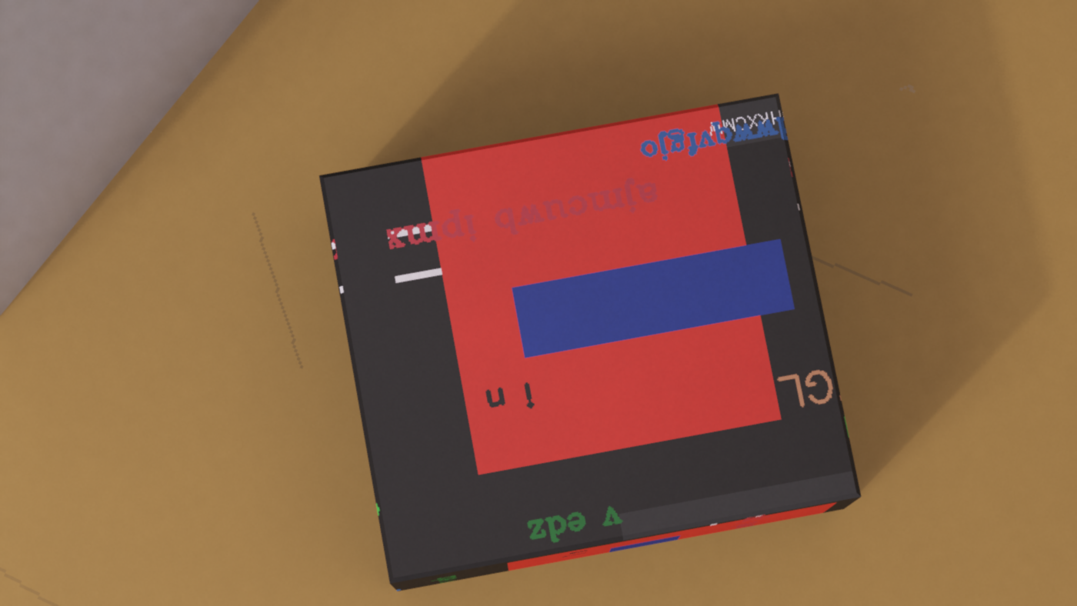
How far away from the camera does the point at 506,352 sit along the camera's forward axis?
454 millimetres

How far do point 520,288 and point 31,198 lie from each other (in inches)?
3.48

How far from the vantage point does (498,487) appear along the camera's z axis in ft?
1.475

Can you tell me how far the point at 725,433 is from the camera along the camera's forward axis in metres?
0.451

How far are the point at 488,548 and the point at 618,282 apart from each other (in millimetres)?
53

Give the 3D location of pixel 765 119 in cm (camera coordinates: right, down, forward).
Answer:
(4.1, -3.3, 46.1)

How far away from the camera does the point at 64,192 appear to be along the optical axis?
18.35 inches

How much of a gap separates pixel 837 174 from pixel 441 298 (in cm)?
8.5

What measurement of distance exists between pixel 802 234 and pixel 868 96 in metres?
0.046

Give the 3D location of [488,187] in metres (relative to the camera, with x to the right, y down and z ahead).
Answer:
(-0.009, -0.021, 0.459)

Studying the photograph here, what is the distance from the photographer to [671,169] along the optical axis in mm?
459

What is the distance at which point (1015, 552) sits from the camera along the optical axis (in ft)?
1.560

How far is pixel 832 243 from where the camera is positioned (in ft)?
1.592

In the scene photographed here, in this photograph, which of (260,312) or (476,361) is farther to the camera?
(260,312)

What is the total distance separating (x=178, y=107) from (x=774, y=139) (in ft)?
0.380

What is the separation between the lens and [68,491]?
1.565 ft

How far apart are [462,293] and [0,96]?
0.094m

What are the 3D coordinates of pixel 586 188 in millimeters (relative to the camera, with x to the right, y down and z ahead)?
(9, -21, 459)

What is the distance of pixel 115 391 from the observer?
48.0cm
